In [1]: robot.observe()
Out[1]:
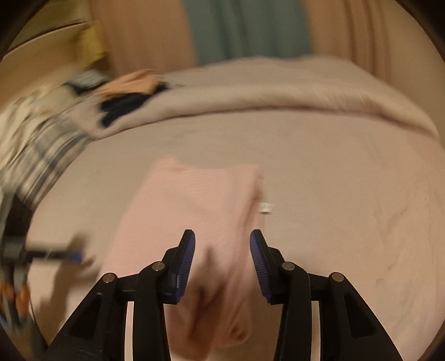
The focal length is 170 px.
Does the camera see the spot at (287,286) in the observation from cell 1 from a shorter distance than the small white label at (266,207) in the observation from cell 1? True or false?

True.

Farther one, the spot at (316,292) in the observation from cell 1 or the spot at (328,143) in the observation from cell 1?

The spot at (328,143) in the observation from cell 1.

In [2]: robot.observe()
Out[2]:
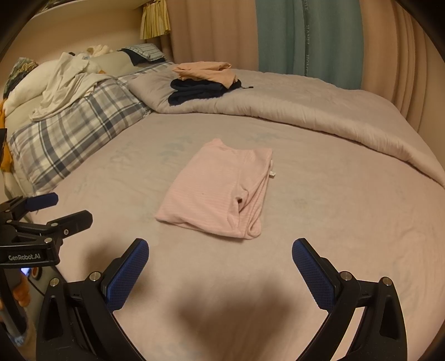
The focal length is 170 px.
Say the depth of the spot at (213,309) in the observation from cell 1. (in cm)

About 12.5 centimetres.

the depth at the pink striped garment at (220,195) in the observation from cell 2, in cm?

About 29.1 centimetres.

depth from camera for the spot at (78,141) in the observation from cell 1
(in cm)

About 56.2 centimetres.

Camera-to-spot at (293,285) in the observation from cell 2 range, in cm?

About 19.1 centimetres.

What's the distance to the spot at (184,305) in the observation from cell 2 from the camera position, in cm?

About 18.2 centimetres.

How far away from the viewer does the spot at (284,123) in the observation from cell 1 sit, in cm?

About 32.0 centimetres.

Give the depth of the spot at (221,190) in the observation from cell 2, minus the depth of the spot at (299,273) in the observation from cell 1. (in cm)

22.9 centimetres.

